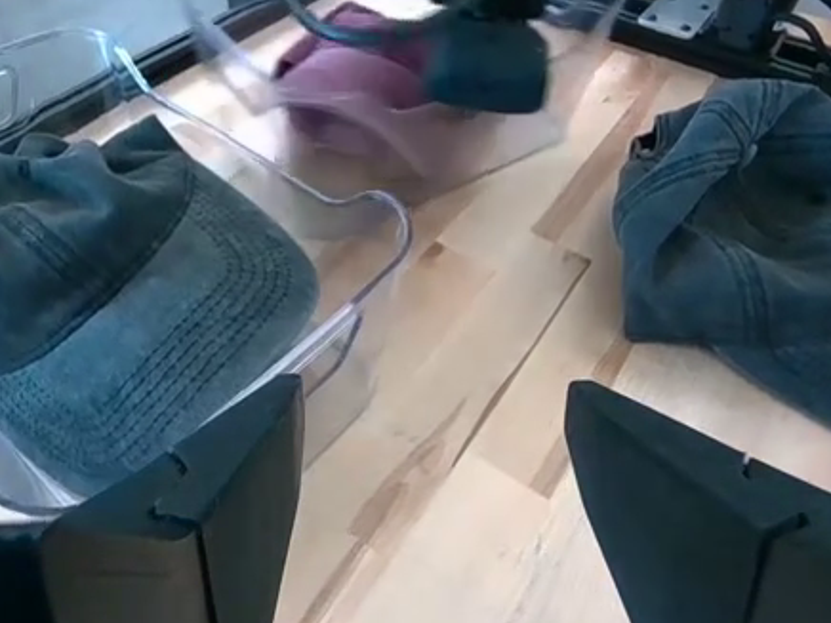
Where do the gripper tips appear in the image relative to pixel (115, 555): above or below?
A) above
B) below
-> A
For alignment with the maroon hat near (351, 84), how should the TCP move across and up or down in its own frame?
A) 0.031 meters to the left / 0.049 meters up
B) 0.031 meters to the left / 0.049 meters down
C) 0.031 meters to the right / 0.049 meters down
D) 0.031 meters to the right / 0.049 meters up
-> A
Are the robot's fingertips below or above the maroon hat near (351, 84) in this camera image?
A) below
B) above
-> A
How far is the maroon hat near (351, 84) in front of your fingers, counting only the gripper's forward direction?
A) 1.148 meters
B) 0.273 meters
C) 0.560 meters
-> B
